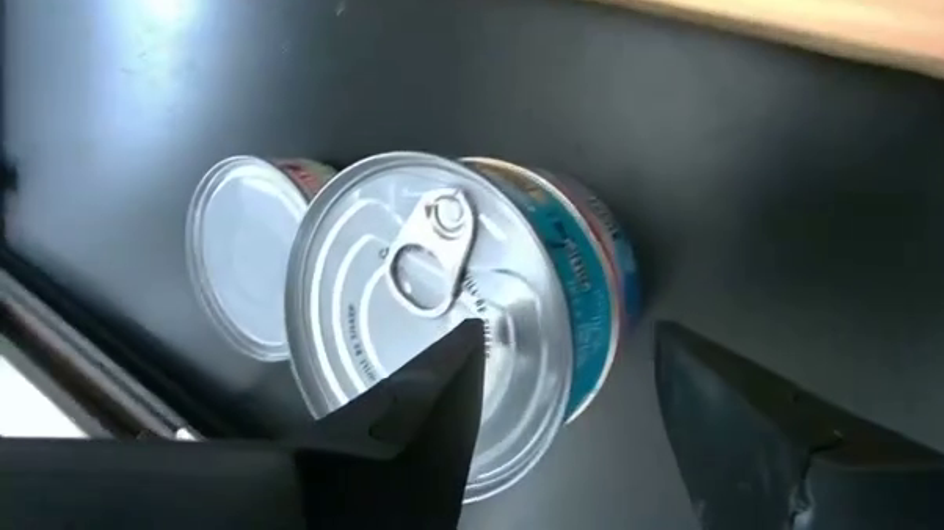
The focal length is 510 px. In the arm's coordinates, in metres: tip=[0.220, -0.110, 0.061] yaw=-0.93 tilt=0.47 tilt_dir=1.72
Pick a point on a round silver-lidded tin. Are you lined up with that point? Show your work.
Round silver-lidded tin: at (416, 232)
Spot straight below the gripper: (555, 339)
Offset right in the picture ≈ -0.033 m
Offset up in the picture ≈ 0.023 m
Picture right, in the arm's axes = (cos(yaw), sin(yaw)) = (cos(-0.93), sin(-0.93)) = (0.598, -0.802)
Picture up, in the arm's axes = (-sin(yaw), cos(yaw)) = (0.802, 0.598)
Move = offset right × picture right + offset up × picture up = -0.033 × (0.598, -0.802) + 0.023 × (0.802, 0.598) = (-0.001, 0.040) m
Target = tip + move = (0.220, -0.110) + (-0.001, 0.040) = (0.219, -0.070) m
Distance to move = √((-0.001)² + 0.040²) = 0.040 m
Lined up (within 0.02 m)? 0.040 ≥ 0.02, so no
